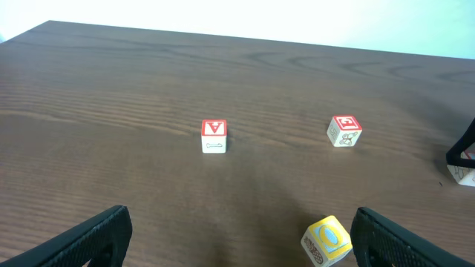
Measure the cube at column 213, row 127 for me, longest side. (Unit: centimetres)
Maybe 4.2 centimetres.
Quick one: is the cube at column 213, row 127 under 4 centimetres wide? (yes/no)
yes
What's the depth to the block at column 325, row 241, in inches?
7.9 inches.
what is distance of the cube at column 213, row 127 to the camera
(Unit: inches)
It's about 11.7 inches away.
